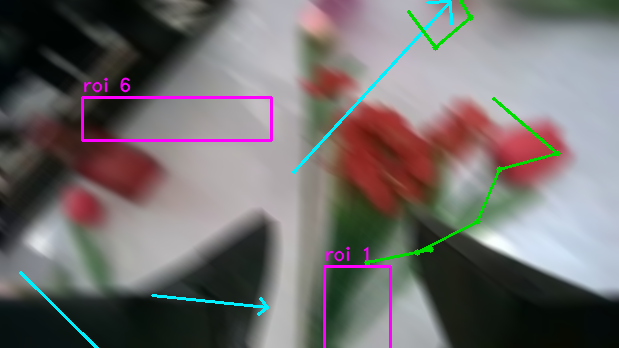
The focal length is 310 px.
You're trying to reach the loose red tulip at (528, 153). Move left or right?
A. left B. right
B.
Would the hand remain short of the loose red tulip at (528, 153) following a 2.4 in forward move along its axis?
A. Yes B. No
A.
